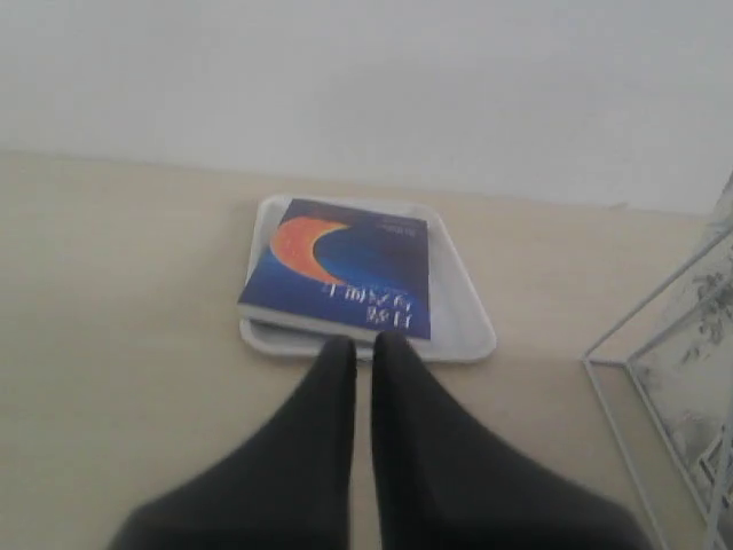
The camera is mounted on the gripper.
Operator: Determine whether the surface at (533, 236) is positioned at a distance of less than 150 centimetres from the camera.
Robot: Yes.
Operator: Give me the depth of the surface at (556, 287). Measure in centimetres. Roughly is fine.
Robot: 54 centimetres.
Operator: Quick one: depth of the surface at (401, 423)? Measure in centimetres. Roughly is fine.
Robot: 8 centimetres.
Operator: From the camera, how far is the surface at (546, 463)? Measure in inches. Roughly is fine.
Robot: 14 inches.
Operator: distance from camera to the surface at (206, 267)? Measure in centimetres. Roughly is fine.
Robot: 50 centimetres.
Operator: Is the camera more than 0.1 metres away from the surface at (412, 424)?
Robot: No.
